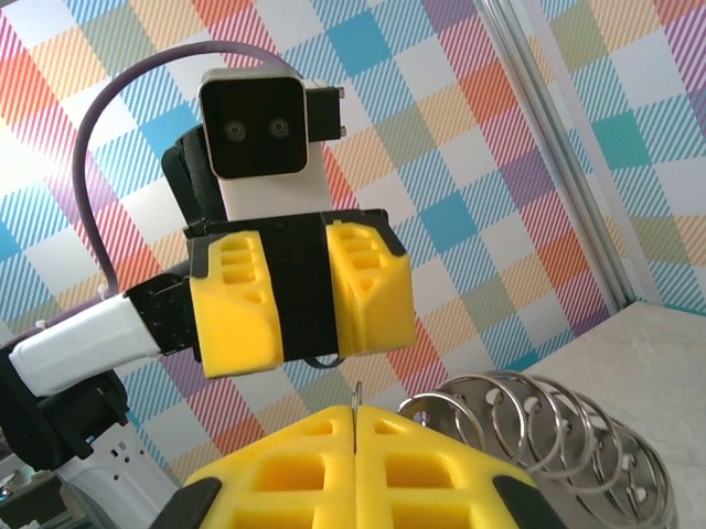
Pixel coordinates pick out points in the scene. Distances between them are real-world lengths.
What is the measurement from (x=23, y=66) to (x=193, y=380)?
572mm

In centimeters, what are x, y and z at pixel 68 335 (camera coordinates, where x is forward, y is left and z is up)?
(34.9, 22.6, -5.7)

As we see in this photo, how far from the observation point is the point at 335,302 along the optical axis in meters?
0.178

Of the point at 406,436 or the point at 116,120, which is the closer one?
the point at 406,436

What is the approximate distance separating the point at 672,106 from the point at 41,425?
81.5cm

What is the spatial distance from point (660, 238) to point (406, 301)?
2.459 ft

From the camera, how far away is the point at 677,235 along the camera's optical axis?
67.0cm

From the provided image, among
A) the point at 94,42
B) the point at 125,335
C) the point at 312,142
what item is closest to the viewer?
the point at 312,142

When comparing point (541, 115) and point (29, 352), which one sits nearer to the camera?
point (29, 352)

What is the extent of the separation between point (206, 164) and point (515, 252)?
2.294ft

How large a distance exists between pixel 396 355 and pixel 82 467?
0.529m

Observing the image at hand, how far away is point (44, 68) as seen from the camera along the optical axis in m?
0.678

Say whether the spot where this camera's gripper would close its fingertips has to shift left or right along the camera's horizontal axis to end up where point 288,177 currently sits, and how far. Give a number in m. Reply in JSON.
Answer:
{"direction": "left", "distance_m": 0.029}

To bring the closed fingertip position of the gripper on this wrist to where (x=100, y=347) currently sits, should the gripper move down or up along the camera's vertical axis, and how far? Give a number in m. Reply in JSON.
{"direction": "down", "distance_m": 0.030}

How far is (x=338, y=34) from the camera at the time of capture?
735mm

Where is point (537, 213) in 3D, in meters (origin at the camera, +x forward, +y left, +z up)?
(0.822, -0.362, 0.100)

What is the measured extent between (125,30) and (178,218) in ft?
1.015

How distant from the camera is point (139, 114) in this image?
702 millimetres

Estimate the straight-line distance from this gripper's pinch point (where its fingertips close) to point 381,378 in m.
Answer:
0.738

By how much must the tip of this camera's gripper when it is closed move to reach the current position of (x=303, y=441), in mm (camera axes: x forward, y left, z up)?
(-18, 9, 5)

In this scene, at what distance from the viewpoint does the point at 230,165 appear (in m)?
0.186

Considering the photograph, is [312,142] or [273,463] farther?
[312,142]

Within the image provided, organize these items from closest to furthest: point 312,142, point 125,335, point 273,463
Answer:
1. point 273,463
2. point 312,142
3. point 125,335

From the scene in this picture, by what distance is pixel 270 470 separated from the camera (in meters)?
0.071

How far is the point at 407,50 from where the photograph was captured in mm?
754

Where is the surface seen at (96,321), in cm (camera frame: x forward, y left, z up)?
(33.5, 19.6, -4.3)

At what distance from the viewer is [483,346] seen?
833 millimetres
